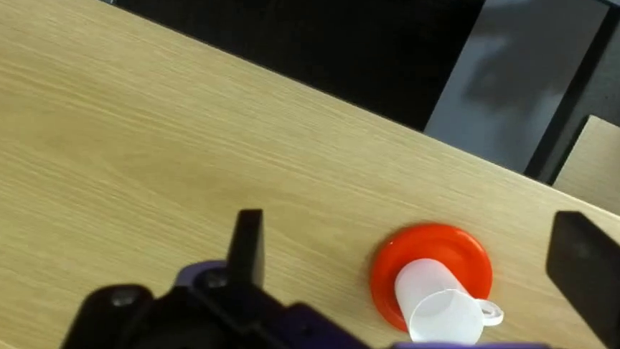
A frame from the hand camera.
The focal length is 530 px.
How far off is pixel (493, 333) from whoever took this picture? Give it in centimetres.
The depth is 61.5 cm.
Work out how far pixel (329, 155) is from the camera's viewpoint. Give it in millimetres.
Its depth is about 549 mm.
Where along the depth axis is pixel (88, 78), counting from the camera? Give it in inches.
Looks like 20.3 in.
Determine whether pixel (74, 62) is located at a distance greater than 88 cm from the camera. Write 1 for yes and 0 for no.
0
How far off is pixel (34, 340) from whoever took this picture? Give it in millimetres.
I'd say 588 mm.
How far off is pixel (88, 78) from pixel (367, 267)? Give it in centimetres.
About 35.0 cm apart.
